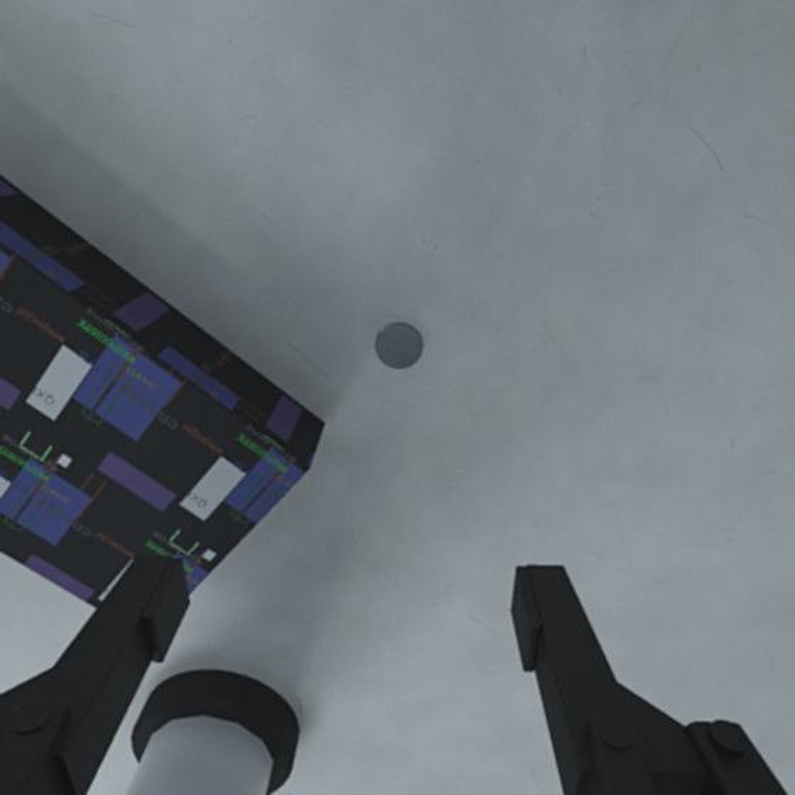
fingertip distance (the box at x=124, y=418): 133 millimetres
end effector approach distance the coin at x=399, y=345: 131 millimetres
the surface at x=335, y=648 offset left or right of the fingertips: left 25 millimetres
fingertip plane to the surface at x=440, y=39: 133 millimetres
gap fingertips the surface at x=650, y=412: 175 millimetres
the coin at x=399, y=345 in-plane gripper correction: right 8 millimetres and up 3 millimetres
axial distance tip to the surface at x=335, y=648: 134 millimetres
